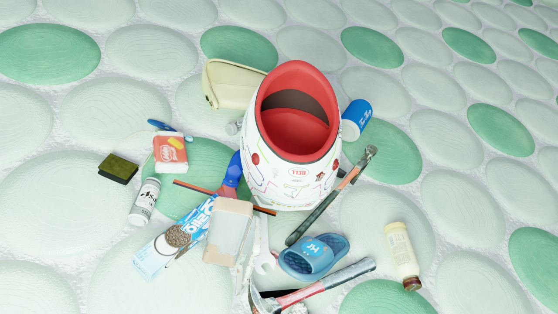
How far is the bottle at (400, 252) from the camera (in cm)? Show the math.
Edges: (392, 222), (415, 290)
Real size ≈ 17.3 cm
Size in the image = √((415 - 392)² + (290 - 222)²) = 72 px
Focal length ≈ 400 px
Depth = focal length · real size / size in the image = 400 · 17.3 / 72 = 96.1 cm
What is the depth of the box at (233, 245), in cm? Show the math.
Edges: (253, 204), (235, 294)
Real size ≈ 17.4 cm
Size in the image = √((253 - 235)² + (294 - 204)²) = 92 px
Depth = focal length · real size / size in the image = 400 · 17.4 / 92 = 75.7 cm
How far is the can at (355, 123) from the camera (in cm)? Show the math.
Edges: (366, 100), (342, 140)
Real size ≈ 14.1 cm
Size in the image = √((366 - 342)² + (140 - 100)²) = 47 px
Depth = focal length · real size / size in the image = 400 · 14.1 / 47 = 120.0 cm
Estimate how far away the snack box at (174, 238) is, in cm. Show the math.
Edges: (133, 264), (218, 195)
Real size ≈ 23.0 cm
Size in the image = √((218 - 133)² + (264 - 195)²) = 109 px
Depth = focal length · real size / size in the image = 400 · 23.0 / 109 = 84.4 cm
